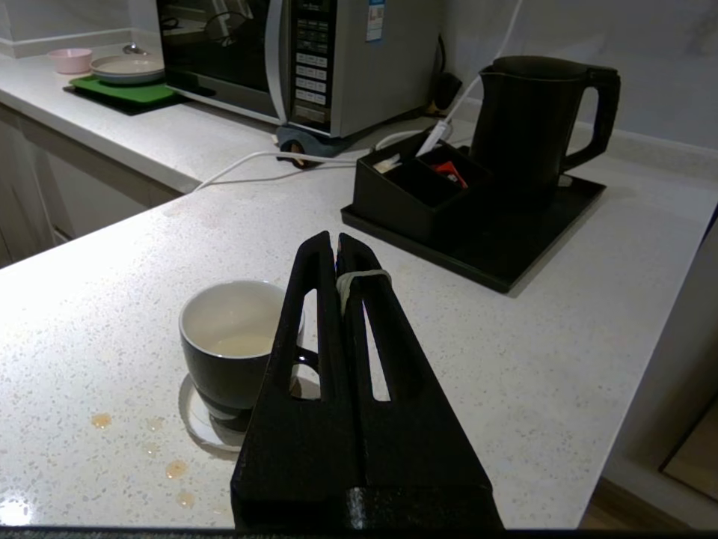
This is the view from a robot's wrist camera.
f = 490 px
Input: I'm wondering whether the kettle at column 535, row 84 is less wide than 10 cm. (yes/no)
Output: No.
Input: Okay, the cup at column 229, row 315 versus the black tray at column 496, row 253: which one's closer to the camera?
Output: The cup.
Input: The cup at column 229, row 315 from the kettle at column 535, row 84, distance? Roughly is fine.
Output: 50 cm.
